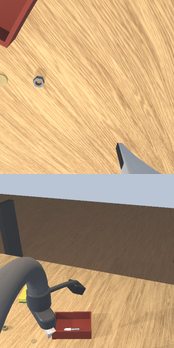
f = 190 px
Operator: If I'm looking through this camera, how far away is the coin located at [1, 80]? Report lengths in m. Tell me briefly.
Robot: Somewhere near 0.234 m.
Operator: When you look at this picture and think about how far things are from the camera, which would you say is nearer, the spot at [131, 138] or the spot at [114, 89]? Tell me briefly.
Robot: The spot at [114, 89] is closest.
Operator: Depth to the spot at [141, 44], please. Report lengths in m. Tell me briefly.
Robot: Maybe 0.228 m.
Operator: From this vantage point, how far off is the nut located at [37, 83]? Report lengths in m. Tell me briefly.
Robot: Approximately 0.240 m.
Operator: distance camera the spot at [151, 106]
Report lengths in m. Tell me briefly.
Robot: 0.279 m, roughly.
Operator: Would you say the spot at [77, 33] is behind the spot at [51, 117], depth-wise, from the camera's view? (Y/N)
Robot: N
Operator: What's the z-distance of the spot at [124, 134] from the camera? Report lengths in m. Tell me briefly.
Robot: Approximately 0.306 m.
